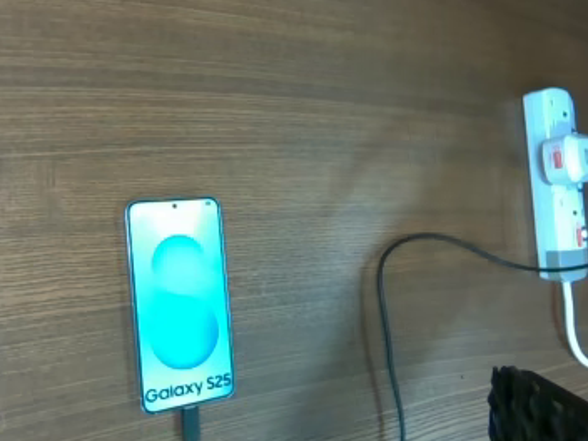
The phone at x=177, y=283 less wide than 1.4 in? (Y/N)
N

